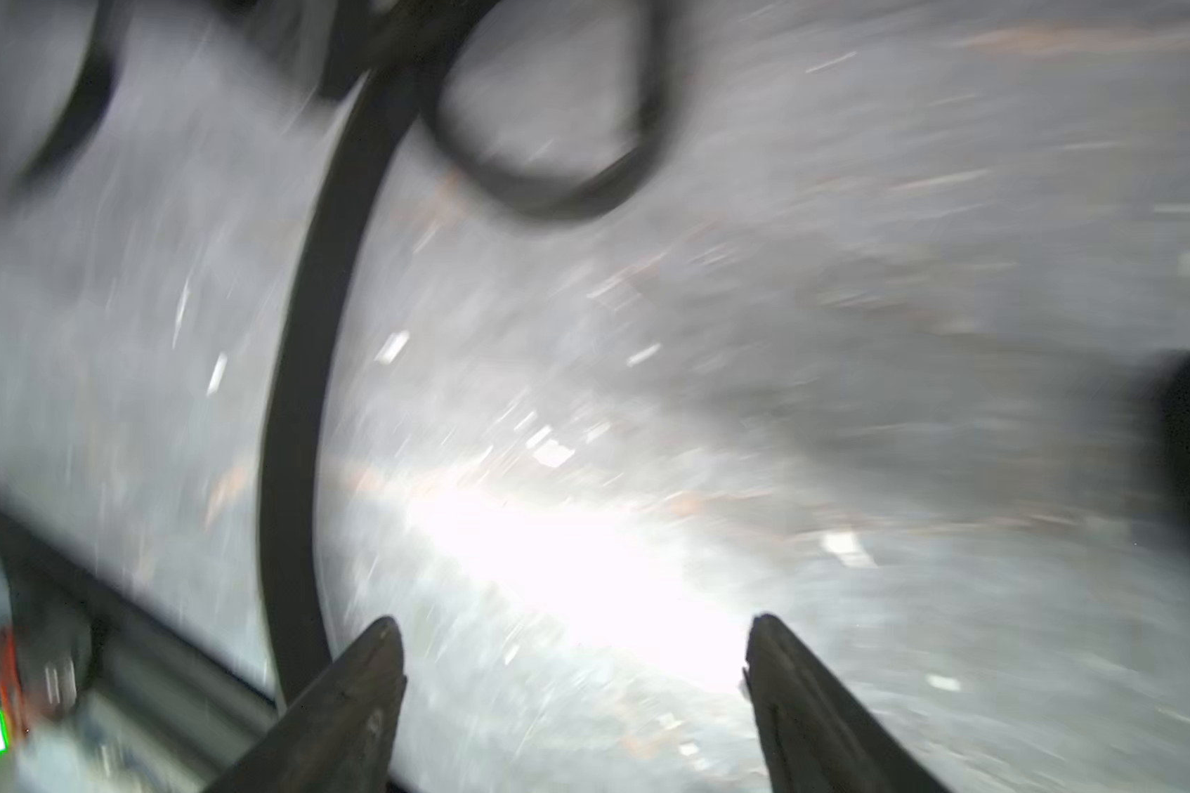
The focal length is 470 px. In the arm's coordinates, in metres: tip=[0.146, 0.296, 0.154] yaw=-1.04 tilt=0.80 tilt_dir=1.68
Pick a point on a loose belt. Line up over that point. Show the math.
Loose belt: pixel (291, 426)
Where the gripper would land: (820, 455)
Error right in the image ≈ -0.232 m
Error up in the image ≈ -0.006 m, after correcting for the viewing angle (in raw pixels, the point is above the landing spot)
Image right, in the arm's axes = (cos(yaw), sin(yaw)) = (cos(-1.04), sin(-1.04)) = (0.506, -0.862)
Image up, in the arm's axes = (-sin(yaw), cos(yaw)) = (0.862, 0.506)
Move = error right * image right + error up * image up = -0.232 * (0.506, -0.862) + (-0.006) * (0.862, 0.506) = (-0.123, 0.197) m
Target = tip + move = (0.146, 0.296) + (-0.123, 0.197) = (0.023, 0.493) m
Distance to move = sqrt((-0.123)^2 + 0.197^2) = 0.232 m
Lined up already (within 0.02 m)? 0.232 >= 0.02, so no
